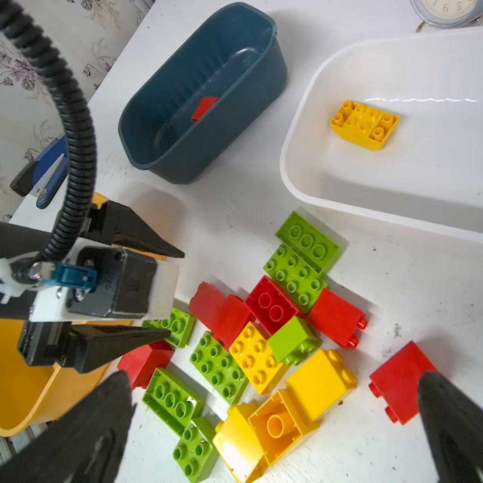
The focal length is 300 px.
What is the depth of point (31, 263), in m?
0.129
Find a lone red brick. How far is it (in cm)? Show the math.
Location: (399, 380)
Endpoints: (385, 401), (431, 363)
Span in the image = sqrt((431 - 385)**2 + (401 - 363)**2) = 60 px
Real span ~ 3.8 cm
Depth = focal length * real span / span in the image = 300 * 3.8 / 60 = 19.0 cm
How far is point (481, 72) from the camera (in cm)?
25.2
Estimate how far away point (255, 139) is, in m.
0.387
